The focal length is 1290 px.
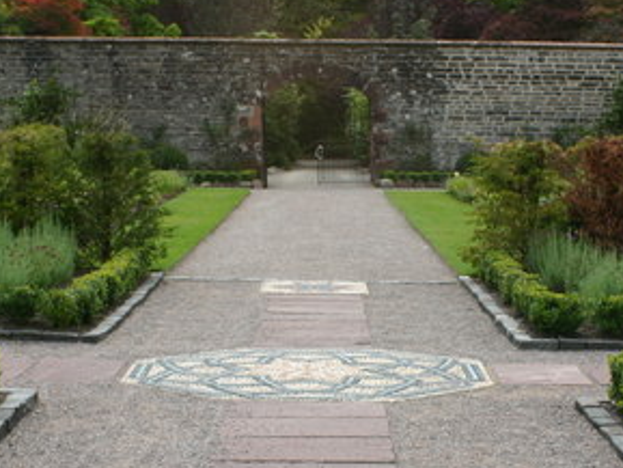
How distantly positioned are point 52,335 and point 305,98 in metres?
31.0

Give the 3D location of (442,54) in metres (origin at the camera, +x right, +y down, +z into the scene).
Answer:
(2.85, -3.87, 28.30)

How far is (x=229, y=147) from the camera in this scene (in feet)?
92.1

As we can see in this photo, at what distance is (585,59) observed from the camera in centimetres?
2798

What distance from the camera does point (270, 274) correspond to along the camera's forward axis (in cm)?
1338

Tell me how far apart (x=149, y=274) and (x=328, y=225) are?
20.0ft

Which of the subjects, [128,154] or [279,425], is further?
[128,154]

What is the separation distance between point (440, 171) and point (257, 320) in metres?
17.9

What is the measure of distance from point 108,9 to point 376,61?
10.8 m

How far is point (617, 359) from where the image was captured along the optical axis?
7.55 m

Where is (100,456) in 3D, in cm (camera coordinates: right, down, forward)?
(-106, 111, 640)

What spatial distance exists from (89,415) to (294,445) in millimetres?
1362

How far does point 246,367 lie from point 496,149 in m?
5.11

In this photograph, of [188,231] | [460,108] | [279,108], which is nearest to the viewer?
[188,231]

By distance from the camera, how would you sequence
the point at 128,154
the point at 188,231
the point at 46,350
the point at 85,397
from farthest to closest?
the point at 188,231, the point at 128,154, the point at 46,350, the point at 85,397

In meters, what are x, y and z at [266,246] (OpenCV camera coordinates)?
(-0.56, 0.16, 15.90)

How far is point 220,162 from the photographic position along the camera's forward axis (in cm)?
2811

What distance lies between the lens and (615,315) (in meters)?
9.56

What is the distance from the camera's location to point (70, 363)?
871 centimetres

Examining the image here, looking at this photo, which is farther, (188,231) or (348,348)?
(188,231)

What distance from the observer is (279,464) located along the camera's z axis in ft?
20.4

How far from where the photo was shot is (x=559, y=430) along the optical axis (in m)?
7.01

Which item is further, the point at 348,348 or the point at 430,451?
the point at 348,348
